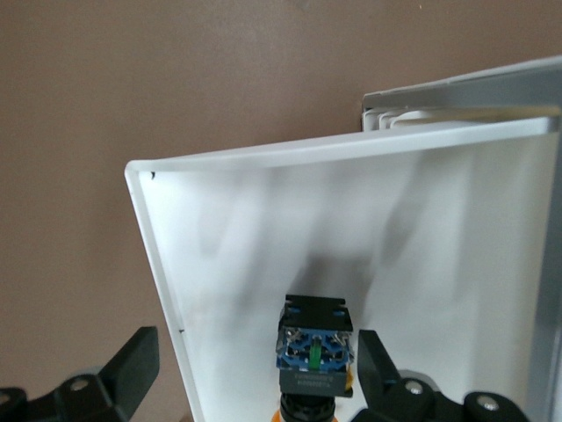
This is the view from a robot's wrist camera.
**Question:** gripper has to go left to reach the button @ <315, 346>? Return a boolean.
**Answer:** false

